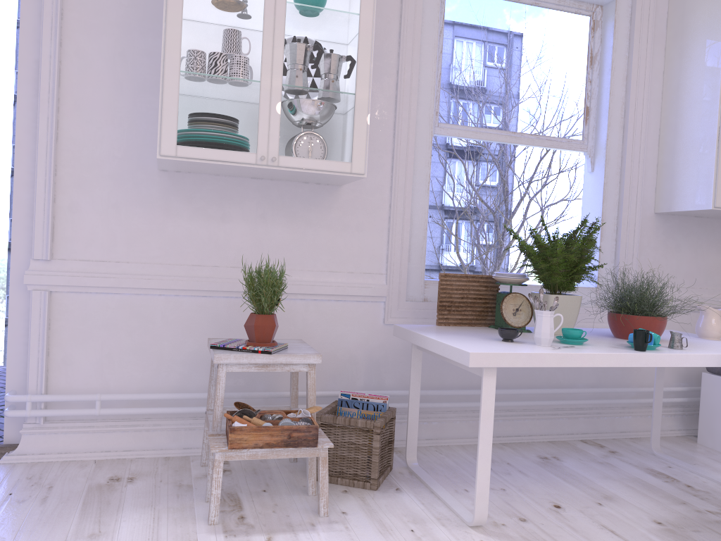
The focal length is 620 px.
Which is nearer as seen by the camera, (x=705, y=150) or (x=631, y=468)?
(x=631, y=468)

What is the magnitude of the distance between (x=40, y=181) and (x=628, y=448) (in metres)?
3.04

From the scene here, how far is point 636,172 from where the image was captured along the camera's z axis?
3.41 m

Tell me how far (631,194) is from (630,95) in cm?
53

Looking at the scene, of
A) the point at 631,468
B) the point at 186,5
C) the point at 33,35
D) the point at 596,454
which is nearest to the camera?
the point at 186,5

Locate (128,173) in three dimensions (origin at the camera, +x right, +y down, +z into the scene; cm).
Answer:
(-99, -41, 267)

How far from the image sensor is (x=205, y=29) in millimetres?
2354

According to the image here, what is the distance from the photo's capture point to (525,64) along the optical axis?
11.0ft

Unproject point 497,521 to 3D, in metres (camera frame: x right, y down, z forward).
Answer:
(0.49, 0.89, 2.21)

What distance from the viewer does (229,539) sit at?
6.45ft

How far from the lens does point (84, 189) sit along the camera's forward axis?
103 inches

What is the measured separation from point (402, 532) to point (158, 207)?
1.65 metres

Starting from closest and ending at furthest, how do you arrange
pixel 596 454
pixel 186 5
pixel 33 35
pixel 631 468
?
pixel 186 5, pixel 33 35, pixel 631 468, pixel 596 454

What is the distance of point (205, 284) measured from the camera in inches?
109

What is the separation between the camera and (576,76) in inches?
136

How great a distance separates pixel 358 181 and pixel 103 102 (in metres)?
1.16

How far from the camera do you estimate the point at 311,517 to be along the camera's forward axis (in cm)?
216

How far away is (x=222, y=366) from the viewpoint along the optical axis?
2.26m

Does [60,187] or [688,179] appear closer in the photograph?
[60,187]

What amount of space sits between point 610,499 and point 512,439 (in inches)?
28.9

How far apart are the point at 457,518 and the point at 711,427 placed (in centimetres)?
183

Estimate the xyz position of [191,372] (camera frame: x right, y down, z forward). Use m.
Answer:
(-0.75, 0.45, 2.78)
